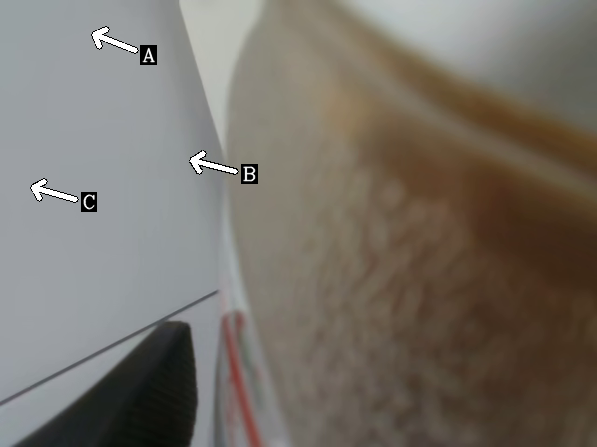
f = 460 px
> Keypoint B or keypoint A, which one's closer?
Keypoint A.
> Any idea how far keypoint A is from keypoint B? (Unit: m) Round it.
0.12 m.
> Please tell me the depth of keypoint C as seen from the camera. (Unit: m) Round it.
0.33 m.
